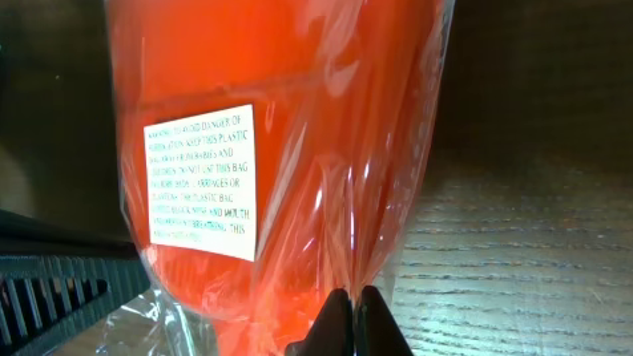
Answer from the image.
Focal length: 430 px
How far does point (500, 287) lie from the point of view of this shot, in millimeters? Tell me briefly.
In camera coordinates, point (500, 287) has a depth of 141 millimeters.
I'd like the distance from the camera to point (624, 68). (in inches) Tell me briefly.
Looking through the camera, point (624, 68) is about 5 inches away.
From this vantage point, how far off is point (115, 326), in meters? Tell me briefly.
Point (115, 326) is at a depth of 0.23 meters.
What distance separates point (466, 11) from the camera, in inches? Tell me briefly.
The distance between the lens and point (466, 11) is 6 inches.
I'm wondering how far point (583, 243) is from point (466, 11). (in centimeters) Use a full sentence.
A string stretched from point (466, 11) to point (583, 243) would measure 8 centimeters.
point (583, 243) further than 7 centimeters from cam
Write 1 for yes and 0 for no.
1
